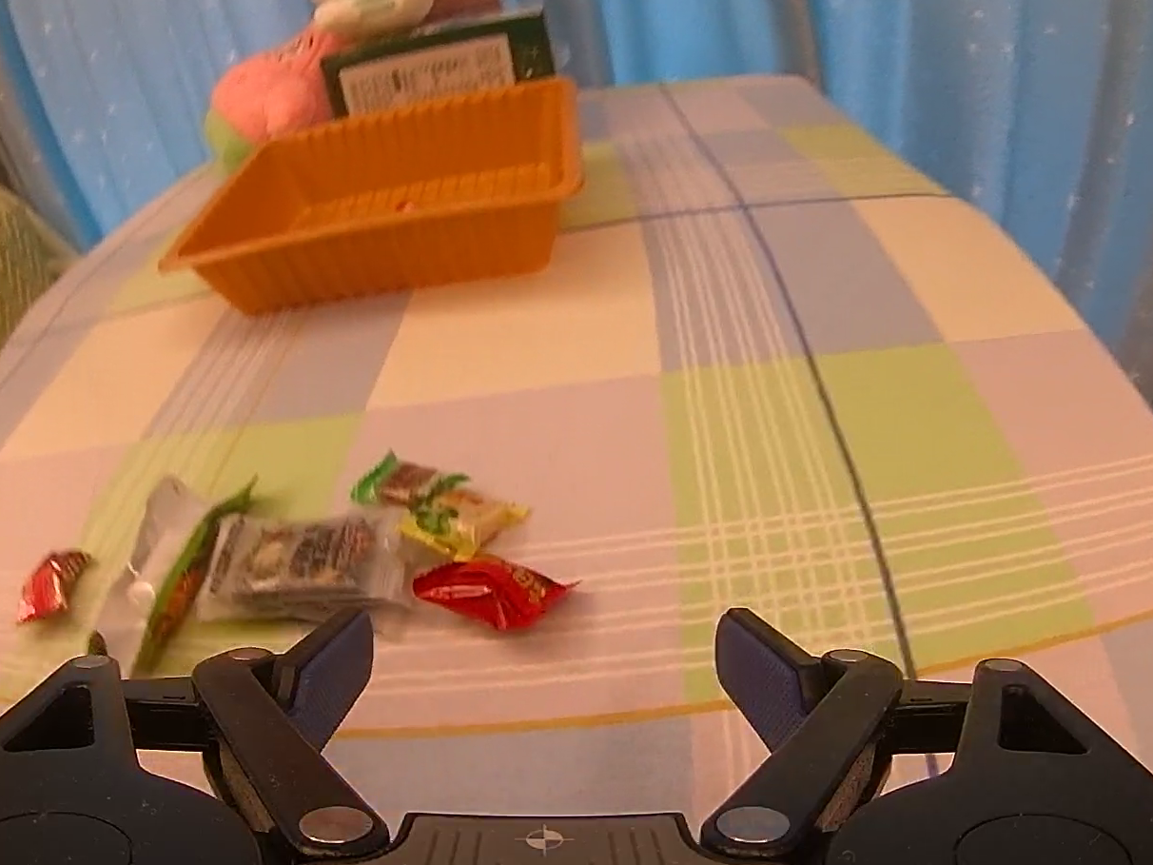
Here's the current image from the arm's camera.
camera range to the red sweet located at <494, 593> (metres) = 0.233
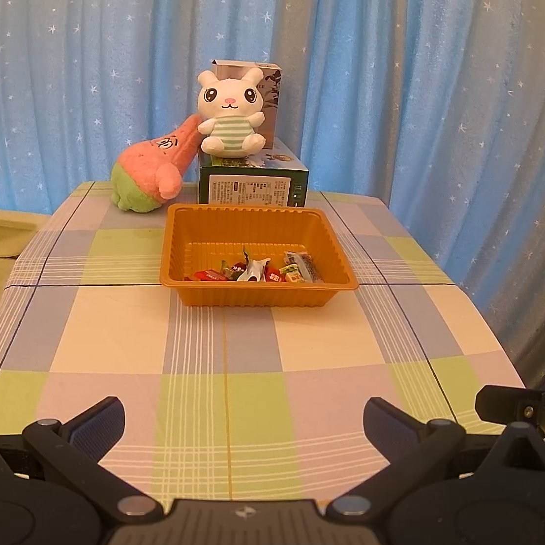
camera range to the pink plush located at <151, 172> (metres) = 0.678
